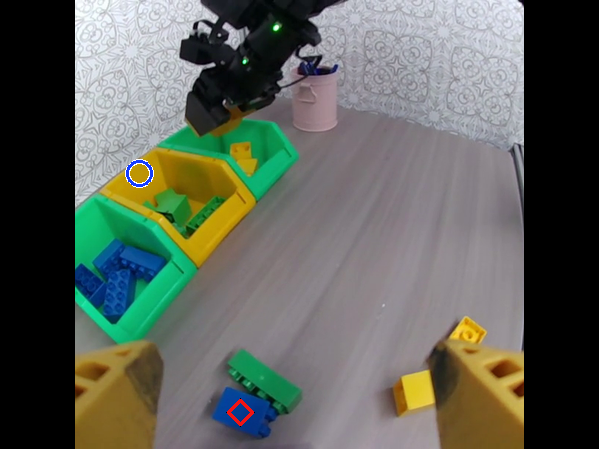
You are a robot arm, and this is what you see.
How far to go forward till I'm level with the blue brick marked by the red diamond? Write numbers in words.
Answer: Forty-nine millimetres.
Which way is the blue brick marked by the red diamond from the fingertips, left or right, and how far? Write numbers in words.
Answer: Left: forty millimetres.
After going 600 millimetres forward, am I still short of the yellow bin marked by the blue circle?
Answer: No.
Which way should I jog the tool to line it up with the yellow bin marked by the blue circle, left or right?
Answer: Left.
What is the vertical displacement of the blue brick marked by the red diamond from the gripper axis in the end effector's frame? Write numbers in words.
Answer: Down: one hundred forty-five millimetres.
